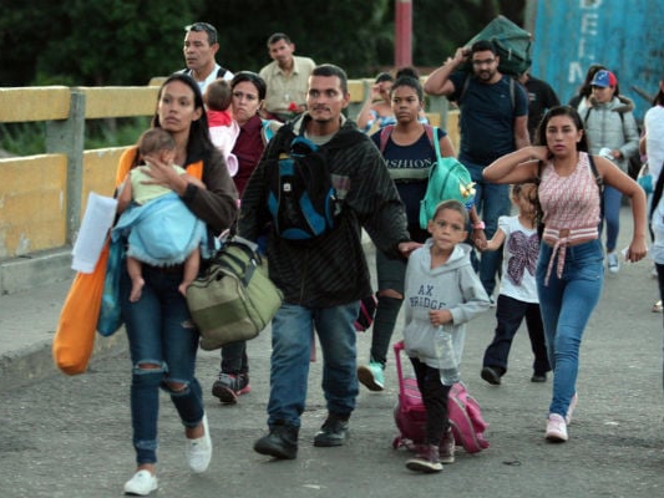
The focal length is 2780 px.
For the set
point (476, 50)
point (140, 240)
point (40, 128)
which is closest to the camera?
point (140, 240)

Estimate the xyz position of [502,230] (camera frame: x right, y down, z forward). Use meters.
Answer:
(0.99, -0.10, 16.12)

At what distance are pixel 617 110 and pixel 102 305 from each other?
39.9 ft

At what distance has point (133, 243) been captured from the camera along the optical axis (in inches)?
422

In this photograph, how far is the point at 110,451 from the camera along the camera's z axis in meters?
12.2

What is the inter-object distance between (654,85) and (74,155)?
17029 mm

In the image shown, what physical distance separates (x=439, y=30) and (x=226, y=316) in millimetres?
53951

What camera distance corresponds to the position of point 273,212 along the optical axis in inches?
474

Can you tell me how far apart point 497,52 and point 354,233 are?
7.25 m

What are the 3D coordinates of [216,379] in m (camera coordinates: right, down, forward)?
(-0.63, 0.71, 15.19)

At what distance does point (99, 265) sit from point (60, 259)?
8597 mm

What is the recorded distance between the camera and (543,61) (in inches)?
1433

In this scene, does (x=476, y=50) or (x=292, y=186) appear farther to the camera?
(x=476, y=50)

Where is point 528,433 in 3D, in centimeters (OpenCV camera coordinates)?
(91, 86, 1287)

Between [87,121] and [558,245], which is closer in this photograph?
[558,245]

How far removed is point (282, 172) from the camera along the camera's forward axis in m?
12.0

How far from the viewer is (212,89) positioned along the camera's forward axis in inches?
551

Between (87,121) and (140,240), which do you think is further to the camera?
(87,121)

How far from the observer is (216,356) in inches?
645

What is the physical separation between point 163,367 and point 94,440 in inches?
67.5

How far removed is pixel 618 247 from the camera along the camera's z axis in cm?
2600

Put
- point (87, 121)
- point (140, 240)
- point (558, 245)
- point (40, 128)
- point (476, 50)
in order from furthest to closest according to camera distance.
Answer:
1. point (87, 121)
2. point (40, 128)
3. point (476, 50)
4. point (558, 245)
5. point (140, 240)

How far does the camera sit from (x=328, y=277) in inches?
477
